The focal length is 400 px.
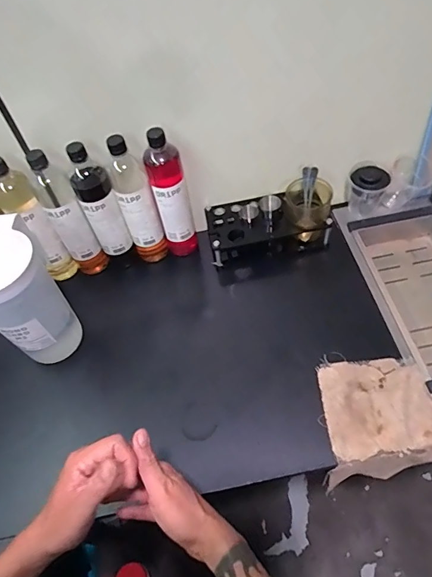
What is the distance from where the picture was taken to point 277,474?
60.3 cm

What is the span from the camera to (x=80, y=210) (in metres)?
0.724

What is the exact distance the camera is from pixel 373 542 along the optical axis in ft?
4.232

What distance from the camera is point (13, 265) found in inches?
22.25

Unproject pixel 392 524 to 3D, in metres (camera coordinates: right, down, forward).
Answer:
(0.573, 0.764, 1.304)

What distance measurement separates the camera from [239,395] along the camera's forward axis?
679mm

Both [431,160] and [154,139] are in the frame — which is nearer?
[154,139]

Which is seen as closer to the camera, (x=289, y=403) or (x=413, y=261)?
(x=289, y=403)

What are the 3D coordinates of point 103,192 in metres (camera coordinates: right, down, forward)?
(-0.196, -0.167, 0.705)

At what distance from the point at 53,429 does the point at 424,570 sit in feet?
4.022

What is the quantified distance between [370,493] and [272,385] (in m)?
0.972

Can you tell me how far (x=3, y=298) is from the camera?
0.559m

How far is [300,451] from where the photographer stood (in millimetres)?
614

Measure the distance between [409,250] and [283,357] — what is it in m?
0.397

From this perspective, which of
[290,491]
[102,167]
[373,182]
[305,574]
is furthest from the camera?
[290,491]

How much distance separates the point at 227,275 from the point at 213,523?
0.492 m

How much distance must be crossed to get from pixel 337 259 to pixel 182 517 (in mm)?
586

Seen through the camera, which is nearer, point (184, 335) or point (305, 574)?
point (184, 335)

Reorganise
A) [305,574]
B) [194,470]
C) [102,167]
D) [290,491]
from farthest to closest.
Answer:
[290,491] → [305,574] → [102,167] → [194,470]

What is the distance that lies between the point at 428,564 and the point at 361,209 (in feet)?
3.682

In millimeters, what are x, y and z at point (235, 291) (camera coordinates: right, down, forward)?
(38, 6, 807)

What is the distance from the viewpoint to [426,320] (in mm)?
769

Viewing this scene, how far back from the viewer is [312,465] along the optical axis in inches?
23.73
